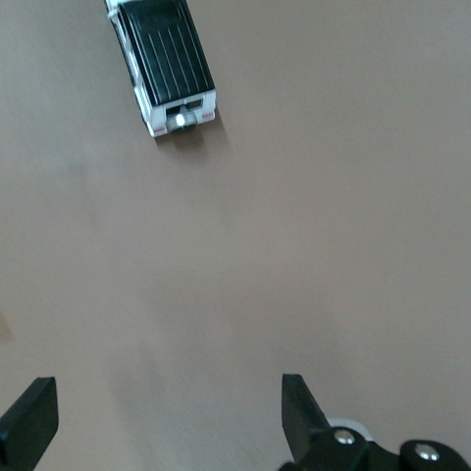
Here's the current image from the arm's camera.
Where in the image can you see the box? not in the image
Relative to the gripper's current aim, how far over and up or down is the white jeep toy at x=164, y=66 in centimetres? 1.0 centimeters left, 16.5 centimeters up
